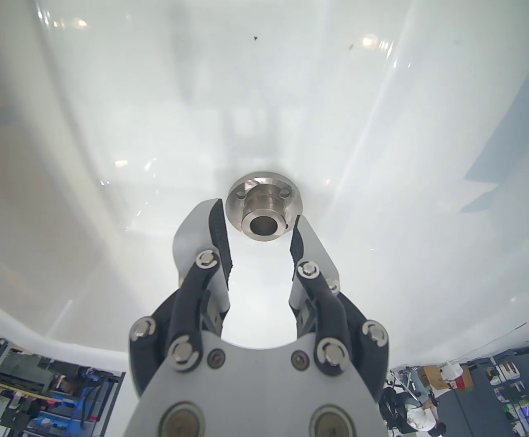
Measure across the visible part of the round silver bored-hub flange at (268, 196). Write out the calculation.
Actual size ≈ 4.5 cm
Opposite edges: (245, 234), (281, 175)
Apparent size = sqrt((281 - 245)^2 + (234 - 175)^2) = 69 px
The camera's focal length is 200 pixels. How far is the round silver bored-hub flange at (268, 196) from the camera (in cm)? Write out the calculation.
Depth = focal length * actual size / apparent size = 200 * 4.5 / 69 = 13.0 cm
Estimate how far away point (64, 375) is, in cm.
226.4
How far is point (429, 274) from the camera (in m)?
0.225
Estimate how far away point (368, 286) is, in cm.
22.9
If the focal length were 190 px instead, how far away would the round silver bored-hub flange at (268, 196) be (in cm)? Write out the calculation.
Depth = focal length * actual size / apparent size = 190 * 4.5 / 69 = 12.4 cm
